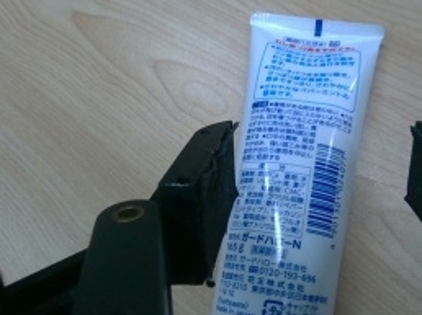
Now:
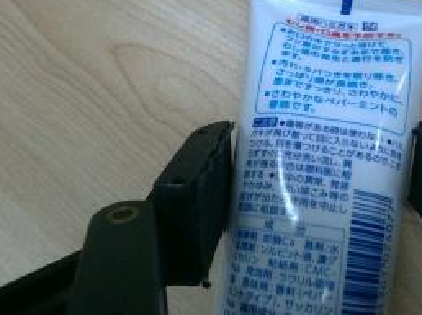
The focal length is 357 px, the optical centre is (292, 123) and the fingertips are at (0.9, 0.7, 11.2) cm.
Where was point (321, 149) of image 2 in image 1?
[297, 119]
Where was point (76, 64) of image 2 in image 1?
[127, 75]
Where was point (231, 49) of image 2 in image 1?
[237, 63]
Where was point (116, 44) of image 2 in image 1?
[156, 61]
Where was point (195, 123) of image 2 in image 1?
[211, 113]
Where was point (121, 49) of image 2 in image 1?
[159, 64]
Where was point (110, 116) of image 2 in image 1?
[151, 111]
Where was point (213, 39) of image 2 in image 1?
[224, 56]
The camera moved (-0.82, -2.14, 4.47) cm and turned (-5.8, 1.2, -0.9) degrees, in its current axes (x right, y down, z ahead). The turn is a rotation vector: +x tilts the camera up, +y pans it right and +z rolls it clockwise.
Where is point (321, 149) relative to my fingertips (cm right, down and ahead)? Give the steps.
In image 1: (297, 119)
Lens distortion: small
With the camera's turn undone = (297, 119) rotated by (5.8, -1.2, 0.9) degrees = (290, 83)
Shift in y = 83 − 149 = -66 px
Pixels from centre = 83 − 123 = -40 px
Depth = (focal length × move down − pixels from centre × move ahead) / shift = (357 × (-2.14) − (-40) × 4.47) / (-66) = (-763.98 − (-178.8)) / (-66) = -585.18 / (-66) = 8.9 cm
Right of the camera = (x − centre x) × depth / focal length = (321 − 292) × 8.9 / 357 = 0.7 cm
Down from the camera = (y − centre y) × depth / focal length = (149 − 123) × 8.9 / 357 = 0.6 cm
Offset = (right, down, depth) − fingertips = (0.7, 0.6, 8.9) − (0.9, 0.7, 11.2) = (-0.2, -0.1, -2.3) cm
Would the fingertips close on that exact spot? yes
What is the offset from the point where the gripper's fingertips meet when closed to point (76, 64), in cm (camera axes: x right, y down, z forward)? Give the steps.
In image 1: (127, 75)
Lens distortion: small
With the camera's turn undone = (127, 75) rotated by (5.8, -1.2, 0.9) degrees = (116, 34)
Shift in x = 116 − 76 = 40 px
Pixels from centre = 116 − 292 = -176 px
Depth = (focal length × move right − pixels from centre × move ahead) / shift = (357 × (-0.82) − (-176) × 4.47) / 40 = (-292.74 − (-786.72)) / 40 = 493.98 / 40 = 12.3 cm
Right of the camera = (x − centre x) × depth / focal length = (76 − 292) × 12.3 / 357 = -7.4 cm
Down from the camera = (y − centre y) × depth / focal length = (64 − 123) × 12.3 / 357 = -2.0 cm
Offset = (right, down, depth) − fingertips = (-7.4, -2.0, 12.3) − (0.9, 0.7, 11.2) = (-8.3, -2.7, 1.1) cm
Would the fingertips close on that exact spot? no
